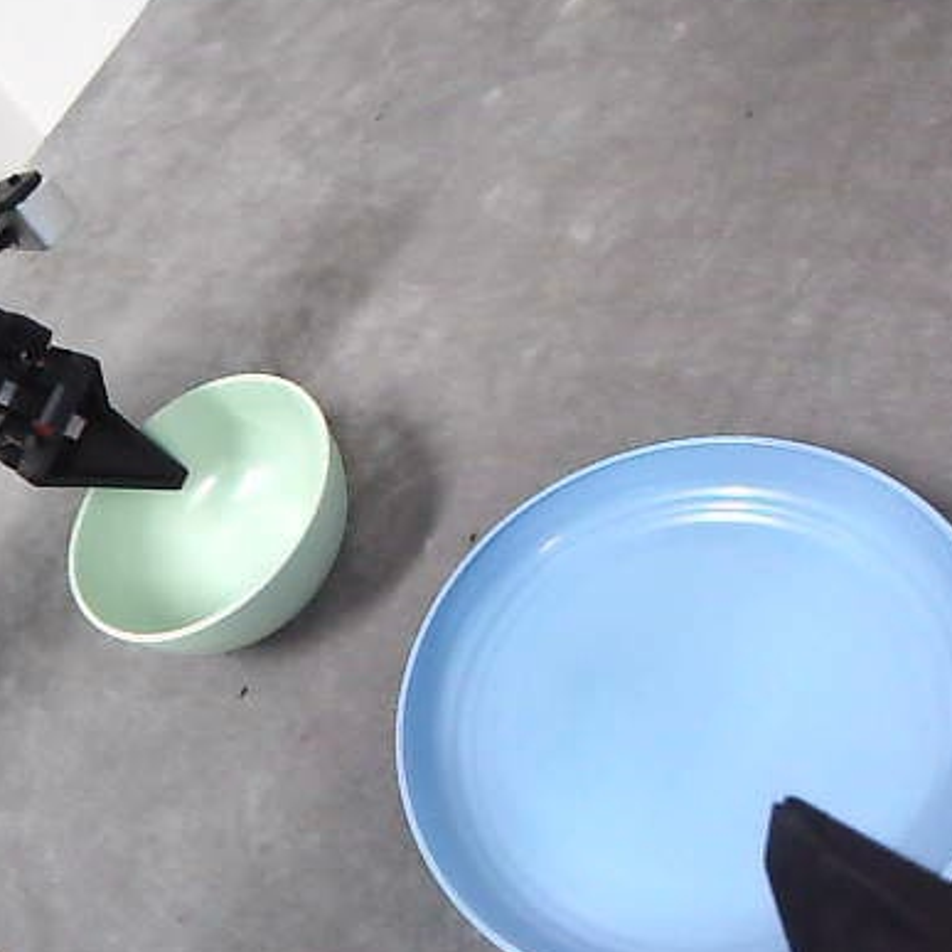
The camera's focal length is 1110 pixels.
Question: Sorting detections by x ascending, would the plate located at (709, 712) come before or after an object sitting exactly at the image centre?
Options: before | after
Answer: after

Question: If you faced the camera, which of your ears, left or right, would be nearer to the plate located at (709, 712)?
Options: right | left
Answer: left

